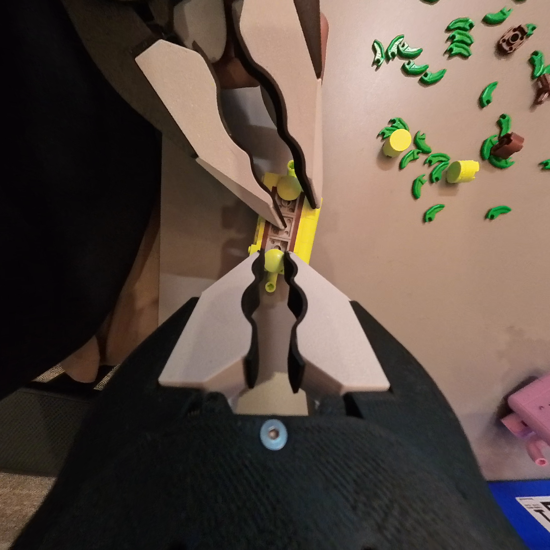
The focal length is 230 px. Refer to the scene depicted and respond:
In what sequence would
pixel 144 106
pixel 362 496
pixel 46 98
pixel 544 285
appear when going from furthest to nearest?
pixel 544 285
pixel 46 98
pixel 144 106
pixel 362 496

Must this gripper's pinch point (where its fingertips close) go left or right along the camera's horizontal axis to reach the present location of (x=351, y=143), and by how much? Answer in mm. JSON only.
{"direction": "right", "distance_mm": 62}

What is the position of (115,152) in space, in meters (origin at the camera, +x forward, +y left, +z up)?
(0.174, 0.120, 0.092)

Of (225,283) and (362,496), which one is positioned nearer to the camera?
(362,496)

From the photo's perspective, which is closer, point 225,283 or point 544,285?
point 225,283

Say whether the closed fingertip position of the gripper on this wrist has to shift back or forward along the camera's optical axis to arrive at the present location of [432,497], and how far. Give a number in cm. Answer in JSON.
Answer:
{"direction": "back", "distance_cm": 11.1}

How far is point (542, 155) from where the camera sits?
0.605 ft

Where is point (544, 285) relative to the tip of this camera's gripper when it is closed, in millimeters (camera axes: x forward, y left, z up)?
(40, -225, -23)

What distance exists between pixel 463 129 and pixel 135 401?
27.0cm

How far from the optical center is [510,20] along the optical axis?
17.7 centimetres

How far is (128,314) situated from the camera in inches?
9.36

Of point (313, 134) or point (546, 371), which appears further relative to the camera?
point (546, 371)

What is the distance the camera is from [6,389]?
170mm

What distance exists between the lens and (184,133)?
0.358ft

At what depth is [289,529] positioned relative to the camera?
1.51 inches

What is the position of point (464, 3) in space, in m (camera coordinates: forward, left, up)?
(0.176, -0.145, 0.207)

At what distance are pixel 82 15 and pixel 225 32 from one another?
0.197 feet

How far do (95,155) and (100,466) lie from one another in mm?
193

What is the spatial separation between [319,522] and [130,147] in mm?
235

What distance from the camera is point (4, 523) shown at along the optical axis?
96.5cm

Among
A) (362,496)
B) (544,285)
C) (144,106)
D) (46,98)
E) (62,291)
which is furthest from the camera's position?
(544,285)

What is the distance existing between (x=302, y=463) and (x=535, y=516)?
10.77 inches

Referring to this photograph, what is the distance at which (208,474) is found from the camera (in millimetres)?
44

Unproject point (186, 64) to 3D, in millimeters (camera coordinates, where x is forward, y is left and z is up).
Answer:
(97, 37, 89)

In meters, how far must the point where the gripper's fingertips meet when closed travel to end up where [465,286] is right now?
0.168

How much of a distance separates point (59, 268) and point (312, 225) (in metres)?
0.183

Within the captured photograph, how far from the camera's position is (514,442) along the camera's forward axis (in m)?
0.204
